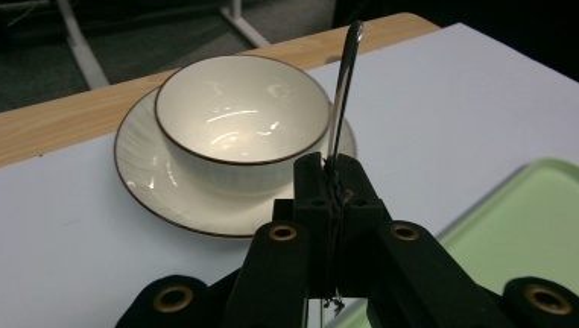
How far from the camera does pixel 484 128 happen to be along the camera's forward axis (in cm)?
35.1

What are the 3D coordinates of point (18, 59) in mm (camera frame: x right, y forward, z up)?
(-1099, 1341, 423)

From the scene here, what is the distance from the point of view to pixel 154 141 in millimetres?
257

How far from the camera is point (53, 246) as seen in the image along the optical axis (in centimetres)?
20.7

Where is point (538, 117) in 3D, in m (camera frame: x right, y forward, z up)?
(0.292, 0.380, 0.054)

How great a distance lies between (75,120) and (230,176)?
0.707ft

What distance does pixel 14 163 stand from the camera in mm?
272

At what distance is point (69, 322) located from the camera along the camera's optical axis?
0.586 ft

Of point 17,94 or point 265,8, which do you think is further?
point 265,8

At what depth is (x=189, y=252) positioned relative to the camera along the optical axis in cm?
21.6

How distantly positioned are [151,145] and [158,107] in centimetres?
5.7

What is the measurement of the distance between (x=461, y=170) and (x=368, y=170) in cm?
9.1

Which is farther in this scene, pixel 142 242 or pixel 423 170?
pixel 423 170

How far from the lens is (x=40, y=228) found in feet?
0.703

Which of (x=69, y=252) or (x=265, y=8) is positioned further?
(x=265, y=8)

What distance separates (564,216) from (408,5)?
127.6 cm

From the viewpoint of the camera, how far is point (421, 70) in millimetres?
419

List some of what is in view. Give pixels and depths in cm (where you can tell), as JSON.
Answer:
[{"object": "spoon handle", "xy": [344, 72]}, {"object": "bowl", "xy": [242, 125], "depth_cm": 25.6}]
